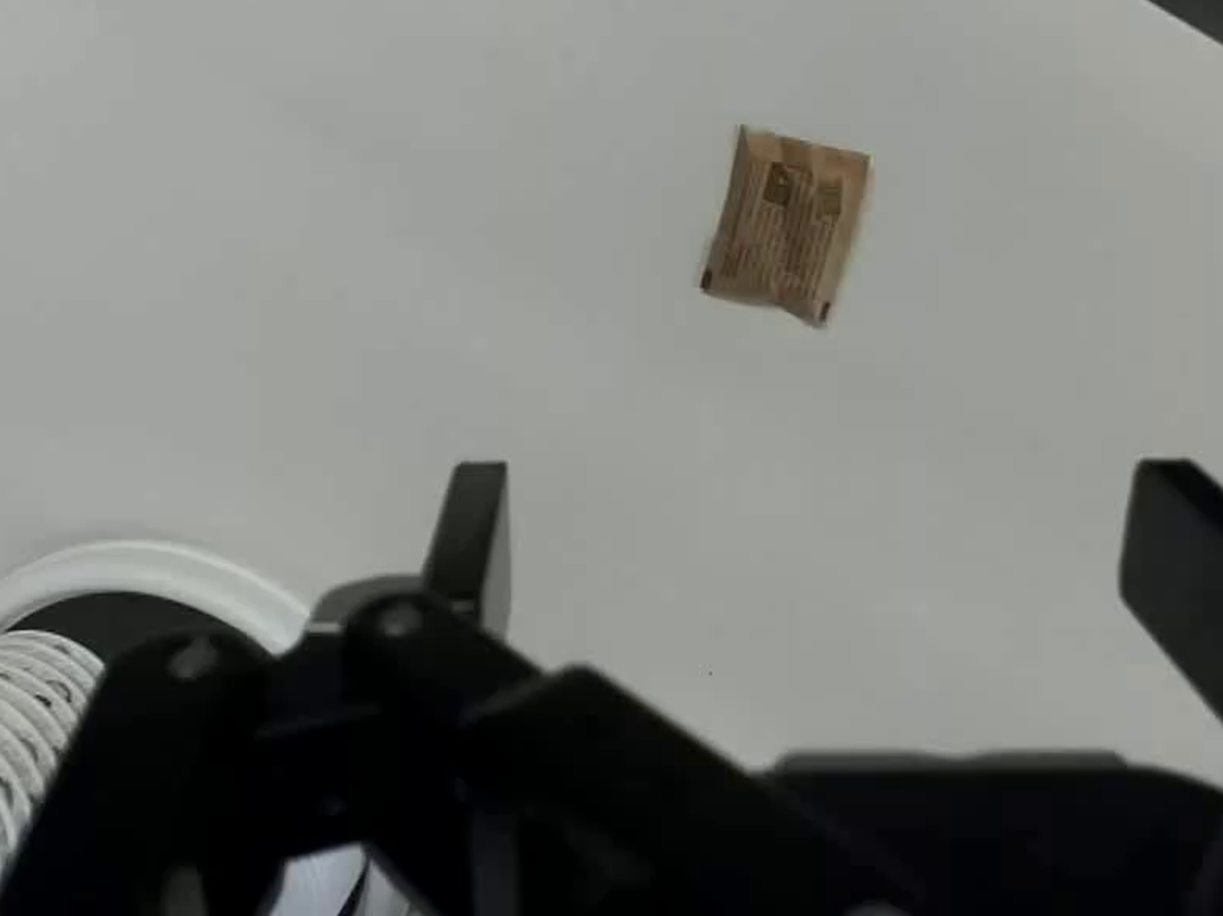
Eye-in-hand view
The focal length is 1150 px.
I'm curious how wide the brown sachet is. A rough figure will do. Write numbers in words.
Five centimetres.
